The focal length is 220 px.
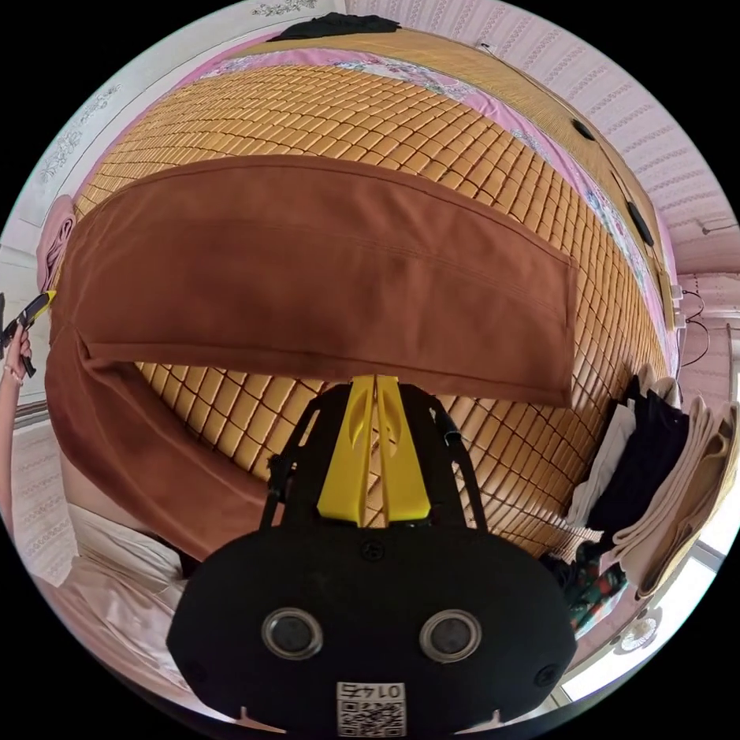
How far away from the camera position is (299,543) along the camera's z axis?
44 millimetres

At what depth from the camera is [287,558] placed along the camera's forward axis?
4.0 centimetres

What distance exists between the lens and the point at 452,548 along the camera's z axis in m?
0.042

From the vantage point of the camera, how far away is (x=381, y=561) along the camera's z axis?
4.0 centimetres

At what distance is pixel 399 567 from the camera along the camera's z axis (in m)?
0.039

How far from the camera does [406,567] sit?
0.039 meters

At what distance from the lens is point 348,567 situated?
39 millimetres

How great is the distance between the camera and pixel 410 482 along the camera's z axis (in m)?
0.065
